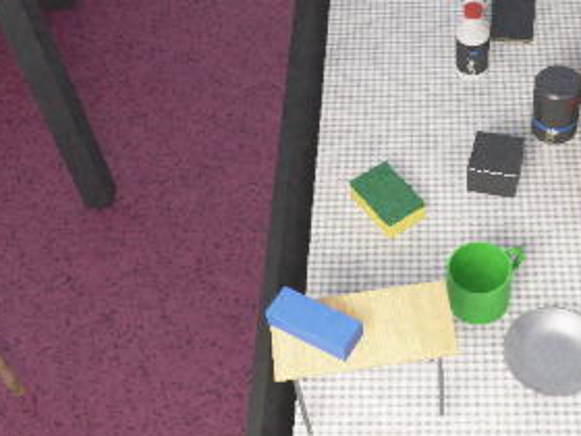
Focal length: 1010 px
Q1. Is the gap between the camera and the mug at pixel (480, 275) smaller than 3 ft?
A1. no

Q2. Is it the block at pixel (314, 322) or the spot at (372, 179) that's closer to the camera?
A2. block at pixel (314, 322)

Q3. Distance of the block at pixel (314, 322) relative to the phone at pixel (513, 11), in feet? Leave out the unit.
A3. 2.7

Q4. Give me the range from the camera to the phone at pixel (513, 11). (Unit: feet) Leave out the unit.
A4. 5.8

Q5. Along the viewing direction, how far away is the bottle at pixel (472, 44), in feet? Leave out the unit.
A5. 5.3

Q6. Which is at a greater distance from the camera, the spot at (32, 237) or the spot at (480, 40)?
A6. spot at (32, 237)

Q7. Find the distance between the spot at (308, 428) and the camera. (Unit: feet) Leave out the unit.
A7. 4.3

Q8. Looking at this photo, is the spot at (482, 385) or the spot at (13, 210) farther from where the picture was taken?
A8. spot at (13, 210)

